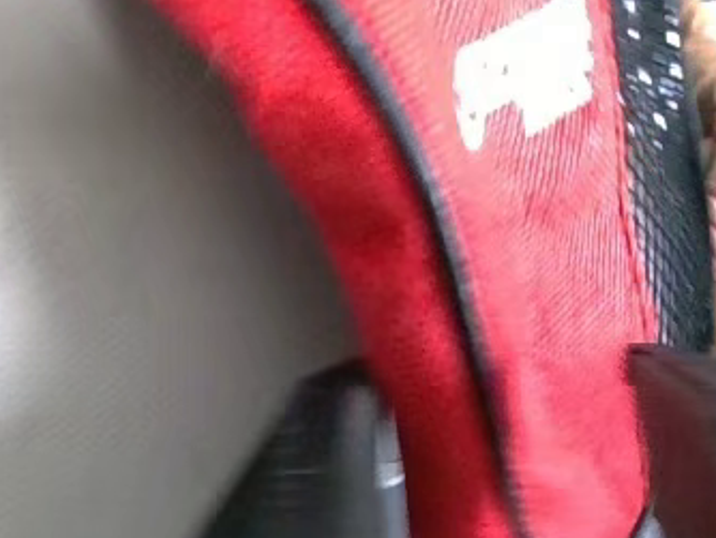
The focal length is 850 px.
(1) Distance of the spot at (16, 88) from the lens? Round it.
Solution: ~4 inches
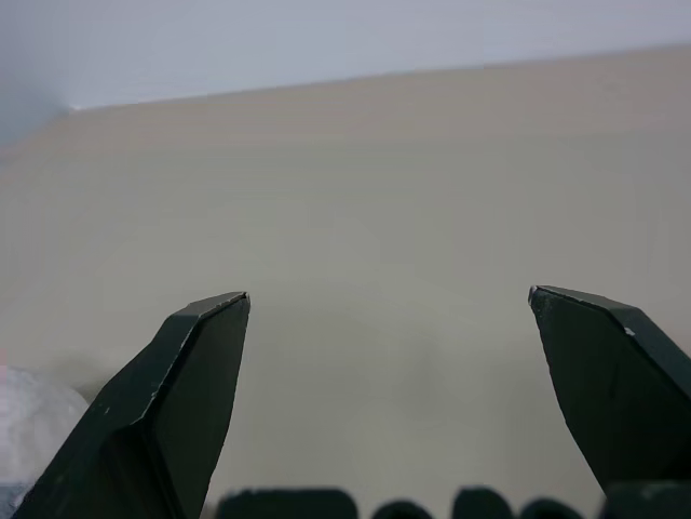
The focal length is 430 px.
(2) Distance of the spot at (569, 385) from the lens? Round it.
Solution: ~3 inches
